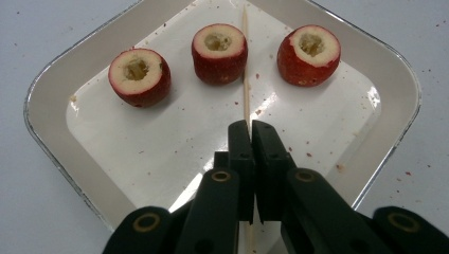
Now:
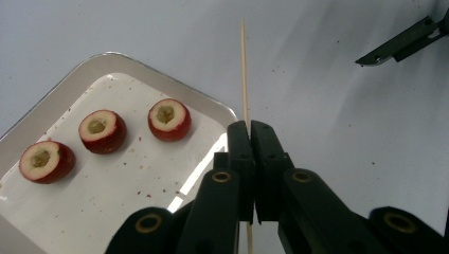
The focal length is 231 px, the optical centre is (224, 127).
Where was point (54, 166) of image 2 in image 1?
[155, 82]
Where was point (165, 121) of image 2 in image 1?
[311, 53]
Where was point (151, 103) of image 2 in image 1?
[273, 34]
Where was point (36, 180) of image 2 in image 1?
[128, 96]
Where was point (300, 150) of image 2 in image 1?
out of view
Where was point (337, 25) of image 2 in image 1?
out of view
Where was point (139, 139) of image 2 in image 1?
[256, 76]
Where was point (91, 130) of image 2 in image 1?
[208, 47]
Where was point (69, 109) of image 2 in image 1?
[164, 24]
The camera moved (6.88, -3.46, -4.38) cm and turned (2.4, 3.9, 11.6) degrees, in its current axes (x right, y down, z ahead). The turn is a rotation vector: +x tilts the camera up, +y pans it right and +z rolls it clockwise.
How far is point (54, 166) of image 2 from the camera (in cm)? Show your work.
Same point in image 1: (155, 82)
Lens distortion: small
With the camera's turn undone = (155, 82) rotated by (-2.4, -3.9, -11.6) degrees = (131, 108)
Shift in x = 131 − 54 = 77 px
Pixels from centre = 131 − 224 = -93 px
Depth = (focal length × move right − pixels from centre × move ahead) ÷ shift = (231 × 6.88 − (-93) × (-4.38)) ÷ 77 = (1589.28 − 407.34) ÷ 77 = 1181.94 ÷ 77 = 15.3 cm
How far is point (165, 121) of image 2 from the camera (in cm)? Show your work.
Same point in image 1: (311, 53)
Lens distortion: small
With the camera's turn undone = (311, 53) rotated by (-2.4, -3.9, -11.6) degrees = (278, 51)
Shift in x = 278 − 165 = 113 px
Pixels from centre = 278 − 224 = 54 px
Depth = (focal length × move right − pixels from centre × move ahead) ÷ shift = (231 × 6.88 − 54 × (-4.38)) ÷ 113 = (1589.28 − (-236.52)) ÷ 113 = 1825.8 ÷ 113 = 16.2 cm
